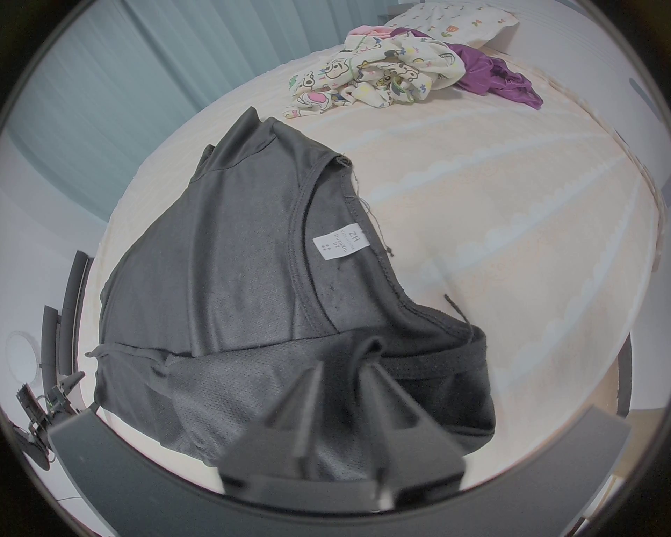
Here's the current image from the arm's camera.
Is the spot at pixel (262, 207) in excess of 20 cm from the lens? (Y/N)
N.
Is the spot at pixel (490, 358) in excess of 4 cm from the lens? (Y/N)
Y.
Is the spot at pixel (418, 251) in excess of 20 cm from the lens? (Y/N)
N.
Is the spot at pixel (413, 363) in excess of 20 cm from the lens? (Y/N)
N.
